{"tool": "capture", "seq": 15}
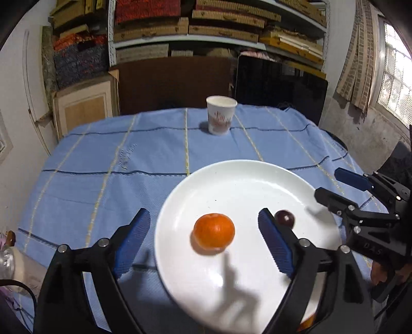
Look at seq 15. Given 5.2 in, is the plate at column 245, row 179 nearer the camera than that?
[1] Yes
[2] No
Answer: 2
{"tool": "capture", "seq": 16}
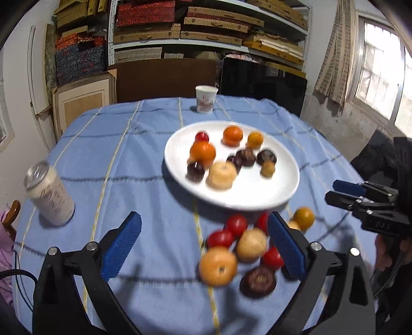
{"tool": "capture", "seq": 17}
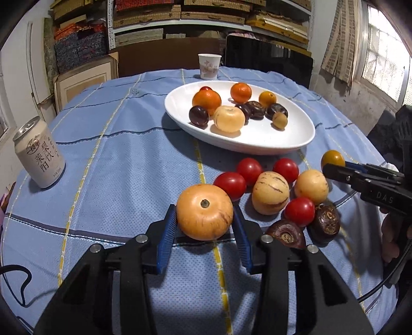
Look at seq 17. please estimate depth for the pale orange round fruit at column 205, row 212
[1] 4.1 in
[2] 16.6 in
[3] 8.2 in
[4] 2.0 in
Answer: 1
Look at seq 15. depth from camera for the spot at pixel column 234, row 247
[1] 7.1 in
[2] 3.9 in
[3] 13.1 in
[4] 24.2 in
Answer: 1
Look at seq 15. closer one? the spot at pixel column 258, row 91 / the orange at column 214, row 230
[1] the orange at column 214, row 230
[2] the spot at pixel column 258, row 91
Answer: 1
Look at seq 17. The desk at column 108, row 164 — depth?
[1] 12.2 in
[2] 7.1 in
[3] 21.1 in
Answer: 2
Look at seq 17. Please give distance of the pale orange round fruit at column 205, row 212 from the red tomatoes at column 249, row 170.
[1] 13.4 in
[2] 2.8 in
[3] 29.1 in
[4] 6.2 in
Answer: 2
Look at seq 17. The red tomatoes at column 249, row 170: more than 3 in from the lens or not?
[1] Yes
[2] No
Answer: 1
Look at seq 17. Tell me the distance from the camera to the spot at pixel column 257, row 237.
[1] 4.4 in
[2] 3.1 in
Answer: 2
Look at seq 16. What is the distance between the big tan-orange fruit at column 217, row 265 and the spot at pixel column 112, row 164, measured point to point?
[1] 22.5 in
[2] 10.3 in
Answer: 2
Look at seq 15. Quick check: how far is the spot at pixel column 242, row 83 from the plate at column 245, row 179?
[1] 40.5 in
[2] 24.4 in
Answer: 1
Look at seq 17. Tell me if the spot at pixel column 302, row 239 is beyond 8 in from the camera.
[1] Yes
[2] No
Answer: 2
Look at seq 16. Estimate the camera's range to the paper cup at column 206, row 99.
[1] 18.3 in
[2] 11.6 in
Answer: 1
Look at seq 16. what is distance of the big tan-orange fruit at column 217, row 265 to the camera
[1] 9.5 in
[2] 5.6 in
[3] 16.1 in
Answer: 2
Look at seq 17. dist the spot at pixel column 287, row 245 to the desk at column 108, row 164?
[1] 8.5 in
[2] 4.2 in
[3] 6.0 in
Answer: 1
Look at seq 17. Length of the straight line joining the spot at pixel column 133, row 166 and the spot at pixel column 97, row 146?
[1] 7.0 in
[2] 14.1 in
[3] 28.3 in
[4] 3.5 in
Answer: 4
